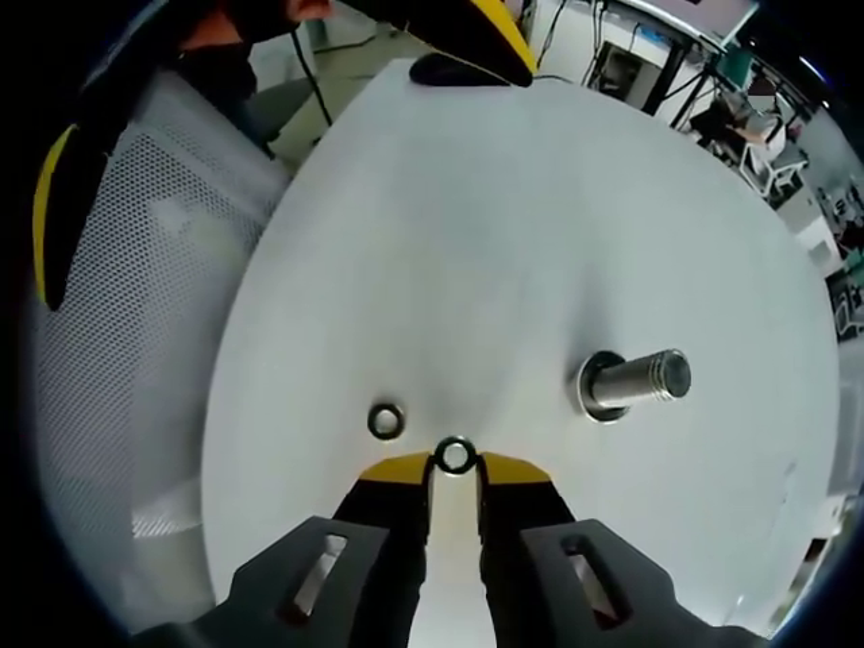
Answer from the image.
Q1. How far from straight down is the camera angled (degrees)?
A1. 17

